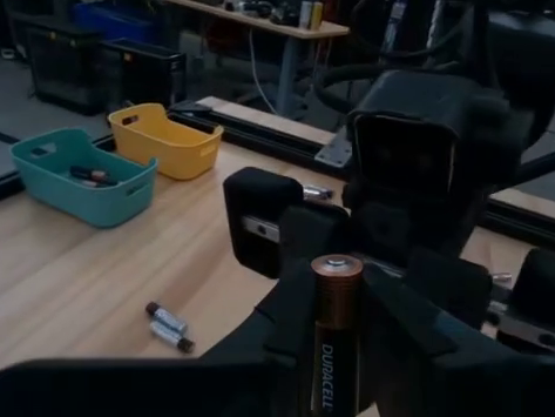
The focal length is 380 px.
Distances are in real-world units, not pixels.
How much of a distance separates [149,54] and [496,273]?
2.296 meters

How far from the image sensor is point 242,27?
10.345 feet

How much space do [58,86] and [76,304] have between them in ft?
9.198

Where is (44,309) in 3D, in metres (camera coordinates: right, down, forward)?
(-0.206, 0.090, 0.345)

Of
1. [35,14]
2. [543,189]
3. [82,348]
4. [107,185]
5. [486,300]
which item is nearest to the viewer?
[486,300]

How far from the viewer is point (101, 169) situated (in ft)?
1.714

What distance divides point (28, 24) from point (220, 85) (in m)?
1.383

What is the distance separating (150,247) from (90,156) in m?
0.183

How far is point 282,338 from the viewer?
6.3 cm

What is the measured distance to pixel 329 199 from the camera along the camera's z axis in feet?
1.855

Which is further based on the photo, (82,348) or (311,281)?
(82,348)

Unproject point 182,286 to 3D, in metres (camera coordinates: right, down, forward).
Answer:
(-0.095, 0.078, 0.388)

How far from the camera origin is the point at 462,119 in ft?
0.468

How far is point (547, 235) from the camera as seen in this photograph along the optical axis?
52.3cm

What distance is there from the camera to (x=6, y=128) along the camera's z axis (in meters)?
2.342

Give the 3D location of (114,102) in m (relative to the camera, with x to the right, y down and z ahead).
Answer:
(-1.066, -0.693, 2.554)

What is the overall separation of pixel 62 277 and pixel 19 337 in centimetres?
7.0

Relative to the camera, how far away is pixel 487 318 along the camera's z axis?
0.490 ft

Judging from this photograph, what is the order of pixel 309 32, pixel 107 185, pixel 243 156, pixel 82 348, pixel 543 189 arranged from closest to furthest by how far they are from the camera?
pixel 82 348
pixel 107 185
pixel 243 156
pixel 309 32
pixel 543 189

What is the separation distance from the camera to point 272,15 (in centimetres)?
244.2

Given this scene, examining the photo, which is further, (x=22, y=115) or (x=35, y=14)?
(x=35, y=14)

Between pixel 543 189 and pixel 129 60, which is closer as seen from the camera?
pixel 129 60

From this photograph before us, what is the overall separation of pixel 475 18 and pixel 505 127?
72 mm
